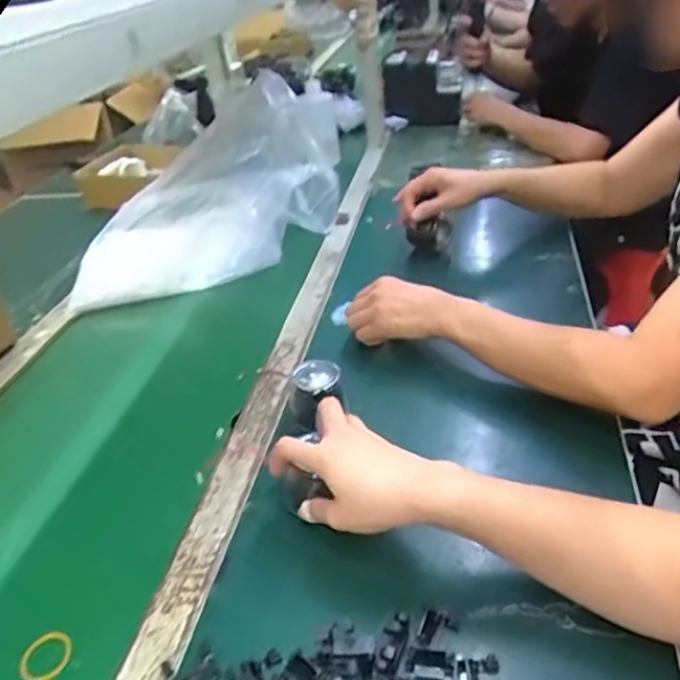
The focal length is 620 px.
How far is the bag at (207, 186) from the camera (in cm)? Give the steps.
Edge pixels: (313, 82), (94, 309)
Actual size ~ 47.0 cm
Apparent size = sqrt((313 - 94)**2 + (309 - 82)**2) = 315 px
Distance = focal length * actual size / apparent size = 620 * 47.0 / 315 = 92.5 cm
